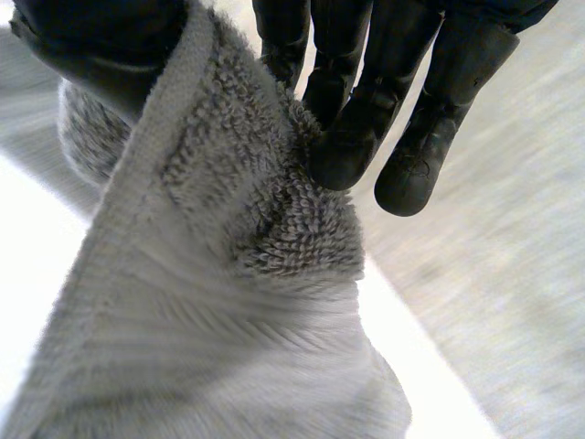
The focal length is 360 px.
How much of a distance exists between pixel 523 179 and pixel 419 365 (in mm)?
288

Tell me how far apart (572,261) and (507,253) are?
0.233 ft

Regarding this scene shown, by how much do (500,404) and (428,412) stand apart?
0.485 feet

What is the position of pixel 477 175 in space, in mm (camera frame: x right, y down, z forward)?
(269, -59, 512)

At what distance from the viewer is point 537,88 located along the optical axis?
0.48 meters

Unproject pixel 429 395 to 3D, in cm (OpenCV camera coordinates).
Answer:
(17.5, 22.5, 44.8)

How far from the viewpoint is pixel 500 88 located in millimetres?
499

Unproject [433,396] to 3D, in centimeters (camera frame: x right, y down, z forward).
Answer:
(18.4, 22.9, 45.5)

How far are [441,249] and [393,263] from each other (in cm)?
7.6

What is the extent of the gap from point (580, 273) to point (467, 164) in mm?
195

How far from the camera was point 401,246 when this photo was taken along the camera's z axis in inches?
22.31

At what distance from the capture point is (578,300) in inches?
17.62

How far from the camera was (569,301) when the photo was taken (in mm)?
451

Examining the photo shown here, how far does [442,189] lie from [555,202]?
13.9 cm

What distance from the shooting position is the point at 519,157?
0.48 meters

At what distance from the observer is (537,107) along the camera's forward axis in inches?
18.70

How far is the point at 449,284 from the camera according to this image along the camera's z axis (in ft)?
1.73

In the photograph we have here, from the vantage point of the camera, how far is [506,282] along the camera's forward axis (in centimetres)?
48.9
